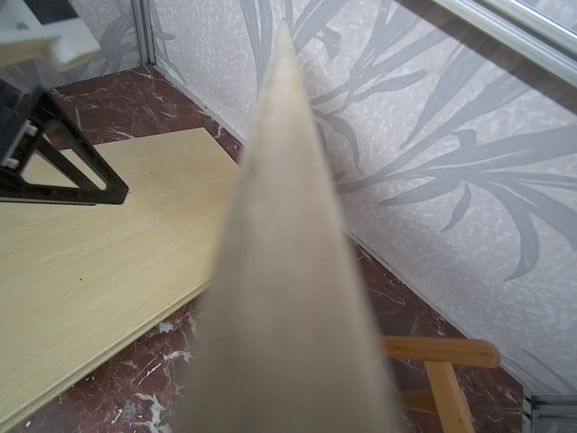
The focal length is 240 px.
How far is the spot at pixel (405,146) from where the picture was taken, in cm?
42.6

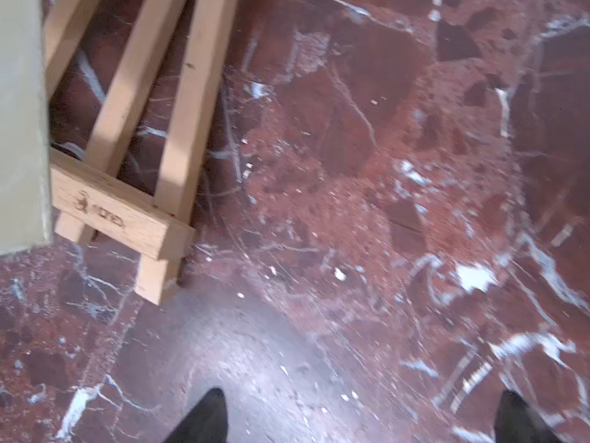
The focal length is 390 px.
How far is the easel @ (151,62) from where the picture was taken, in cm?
27.6

